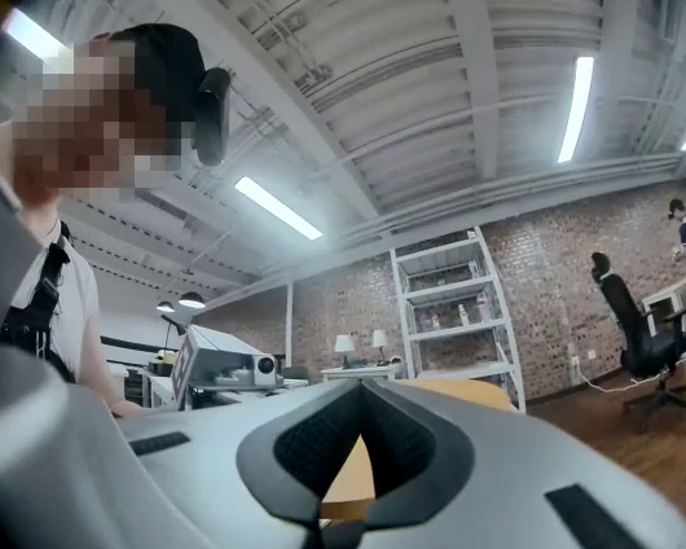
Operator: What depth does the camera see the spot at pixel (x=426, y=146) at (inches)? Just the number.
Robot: 72.5
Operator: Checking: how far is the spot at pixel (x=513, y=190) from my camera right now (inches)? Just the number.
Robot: 70.7
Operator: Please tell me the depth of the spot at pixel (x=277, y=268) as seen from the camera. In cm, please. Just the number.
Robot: 366.9
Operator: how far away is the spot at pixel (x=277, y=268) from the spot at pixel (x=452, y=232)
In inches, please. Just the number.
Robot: 120.1
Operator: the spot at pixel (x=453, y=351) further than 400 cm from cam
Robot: nope
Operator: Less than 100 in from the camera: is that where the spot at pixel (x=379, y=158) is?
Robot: yep
